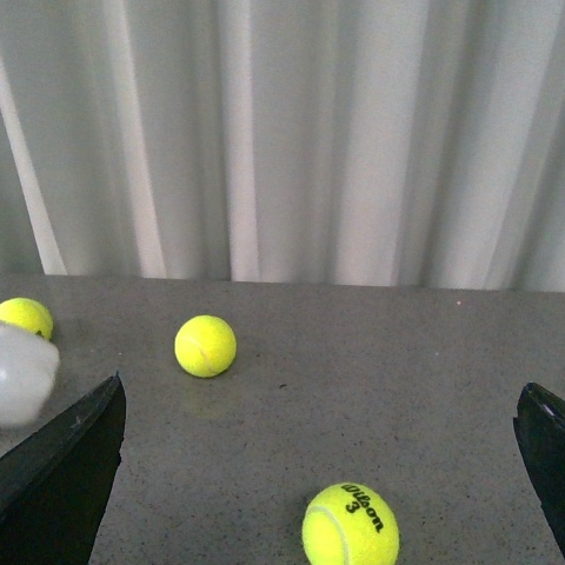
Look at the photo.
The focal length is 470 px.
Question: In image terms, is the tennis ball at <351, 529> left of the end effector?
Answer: no

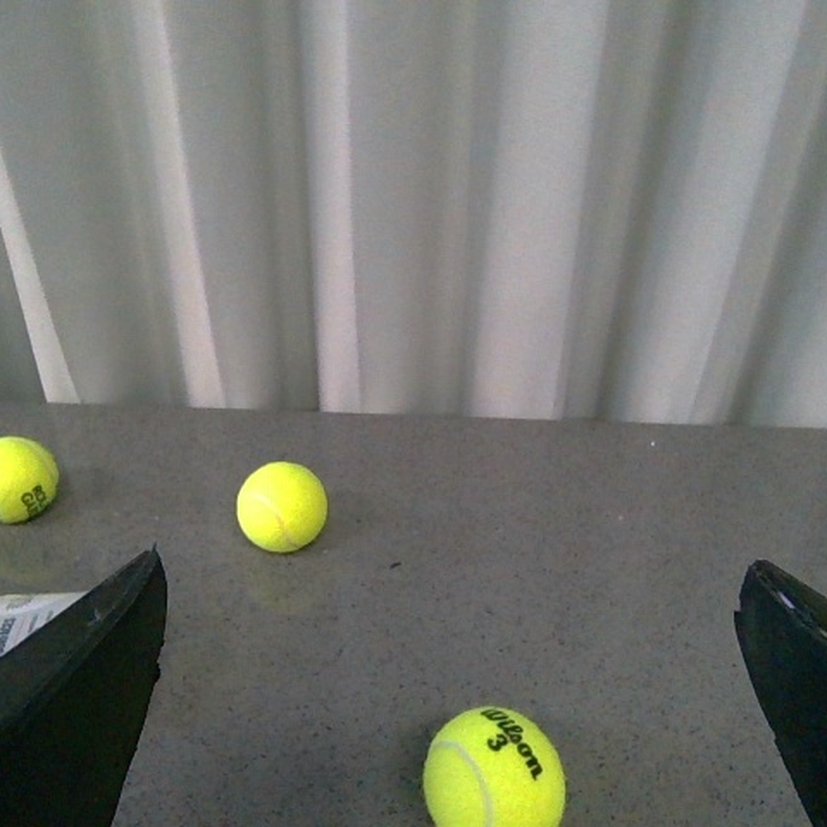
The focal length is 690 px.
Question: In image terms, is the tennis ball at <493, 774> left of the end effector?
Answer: no

